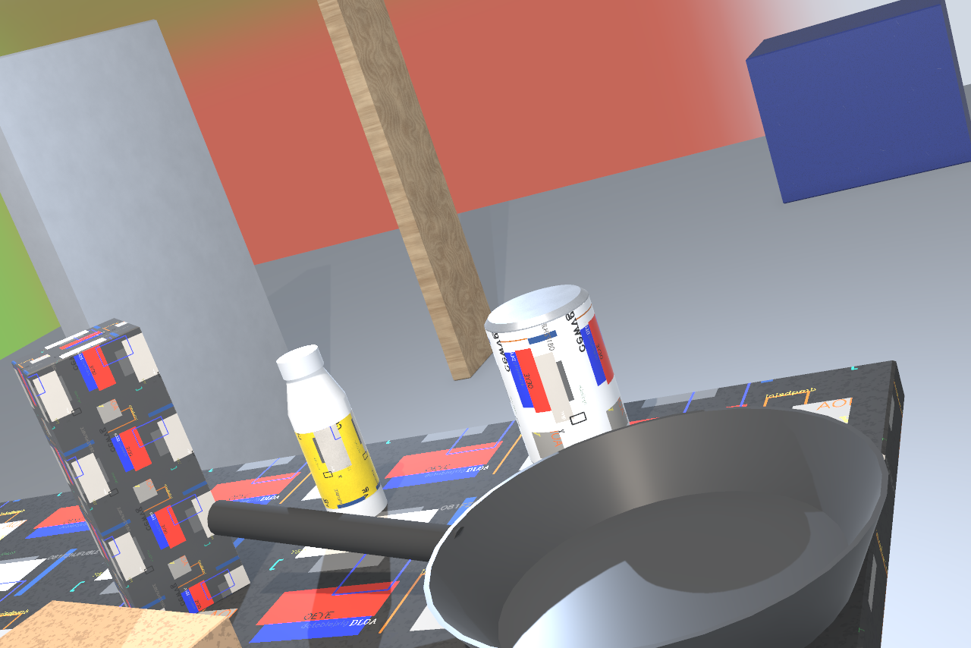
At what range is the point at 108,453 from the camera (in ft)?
2.38

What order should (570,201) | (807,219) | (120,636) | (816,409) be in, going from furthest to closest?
(570,201), (807,219), (816,409), (120,636)

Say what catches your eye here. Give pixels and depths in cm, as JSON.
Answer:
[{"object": "box", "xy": [131, 468], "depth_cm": 73.4}, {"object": "pan", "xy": [638, 536], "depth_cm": 65.8}]

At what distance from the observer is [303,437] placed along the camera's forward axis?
0.80 meters

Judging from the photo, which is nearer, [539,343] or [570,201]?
[539,343]

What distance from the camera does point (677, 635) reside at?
55.5 cm

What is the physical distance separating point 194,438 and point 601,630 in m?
2.05

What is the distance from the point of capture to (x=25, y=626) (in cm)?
65.8

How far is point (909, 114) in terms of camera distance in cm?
355.9

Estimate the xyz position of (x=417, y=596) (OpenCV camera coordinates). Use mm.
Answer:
(-40, 161, 685)

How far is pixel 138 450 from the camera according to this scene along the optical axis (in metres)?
0.73

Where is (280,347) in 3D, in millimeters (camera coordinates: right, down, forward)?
(-502, 58, 2837)

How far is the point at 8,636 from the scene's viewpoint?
65.1cm

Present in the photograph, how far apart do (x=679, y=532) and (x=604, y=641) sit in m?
0.10

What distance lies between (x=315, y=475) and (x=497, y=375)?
2.29 meters

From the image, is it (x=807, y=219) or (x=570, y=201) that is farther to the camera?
(x=570, y=201)

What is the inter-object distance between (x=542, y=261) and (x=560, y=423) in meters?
3.39

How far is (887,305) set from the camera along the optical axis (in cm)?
265.8
